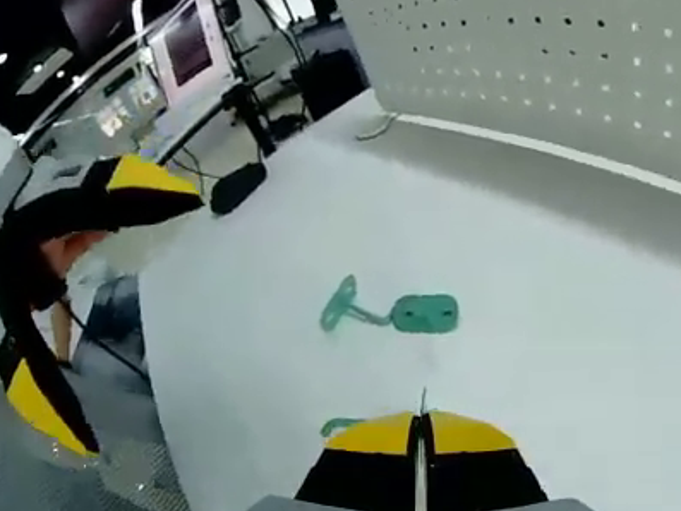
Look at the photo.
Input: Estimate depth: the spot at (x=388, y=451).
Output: 0.080 meters or so.
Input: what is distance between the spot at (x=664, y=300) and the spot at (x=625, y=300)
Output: My estimate is 0.027 meters.
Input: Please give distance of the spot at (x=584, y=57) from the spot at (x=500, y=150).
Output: 0.137 meters
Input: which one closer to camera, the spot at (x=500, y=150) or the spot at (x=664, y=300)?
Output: The spot at (x=664, y=300) sits closer.
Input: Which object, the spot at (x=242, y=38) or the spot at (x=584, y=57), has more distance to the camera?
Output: I think the spot at (x=242, y=38).
